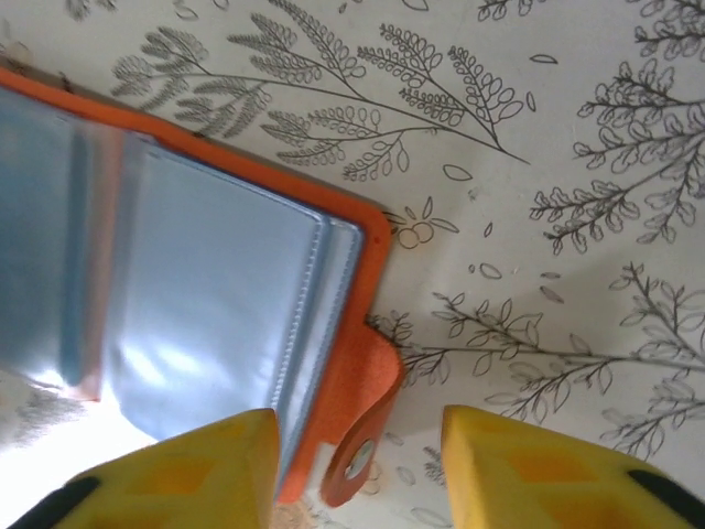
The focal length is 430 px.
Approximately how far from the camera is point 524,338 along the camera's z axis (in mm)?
100

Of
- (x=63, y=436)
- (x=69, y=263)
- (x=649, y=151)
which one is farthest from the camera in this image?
(x=63, y=436)

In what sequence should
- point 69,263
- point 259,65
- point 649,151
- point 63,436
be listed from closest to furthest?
point 649,151
point 259,65
point 69,263
point 63,436

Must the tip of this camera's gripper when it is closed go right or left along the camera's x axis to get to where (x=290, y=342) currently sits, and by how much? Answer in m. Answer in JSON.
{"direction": "left", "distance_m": 0.018}

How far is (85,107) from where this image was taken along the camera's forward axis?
0.383ft

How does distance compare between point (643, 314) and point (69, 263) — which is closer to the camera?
point (643, 314)

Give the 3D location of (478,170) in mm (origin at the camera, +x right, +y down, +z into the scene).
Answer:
(27, -20, 94)

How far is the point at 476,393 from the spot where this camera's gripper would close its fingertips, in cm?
3.3

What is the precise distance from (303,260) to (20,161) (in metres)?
0.089

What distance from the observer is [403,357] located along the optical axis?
112 mm

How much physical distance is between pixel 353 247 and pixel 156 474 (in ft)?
0.195

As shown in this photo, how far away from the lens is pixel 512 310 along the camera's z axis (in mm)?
99

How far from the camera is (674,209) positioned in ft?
0.273

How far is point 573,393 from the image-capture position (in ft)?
0.327

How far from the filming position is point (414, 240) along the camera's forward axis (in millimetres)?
103

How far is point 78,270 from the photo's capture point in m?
0.127

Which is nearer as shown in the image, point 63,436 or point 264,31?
point 264,31

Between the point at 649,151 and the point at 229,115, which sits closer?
the point at 649,151

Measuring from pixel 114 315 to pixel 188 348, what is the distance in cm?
2.8

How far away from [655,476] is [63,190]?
0.147 m

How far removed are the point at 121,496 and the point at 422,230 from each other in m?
0.076

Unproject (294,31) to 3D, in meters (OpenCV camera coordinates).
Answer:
(-0.014, -0.054, 0.099)

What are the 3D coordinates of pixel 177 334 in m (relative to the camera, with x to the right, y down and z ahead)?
(-0.051, 0.020, 0.122)

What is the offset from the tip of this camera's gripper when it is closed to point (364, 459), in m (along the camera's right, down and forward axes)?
(0.001, 0.016, 0.020)

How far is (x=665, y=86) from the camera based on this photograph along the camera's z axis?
7.9 cm

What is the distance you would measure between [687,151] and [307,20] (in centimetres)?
8.3

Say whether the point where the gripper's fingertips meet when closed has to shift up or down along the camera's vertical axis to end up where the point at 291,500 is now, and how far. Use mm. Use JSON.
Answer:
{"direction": "down", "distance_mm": 40}
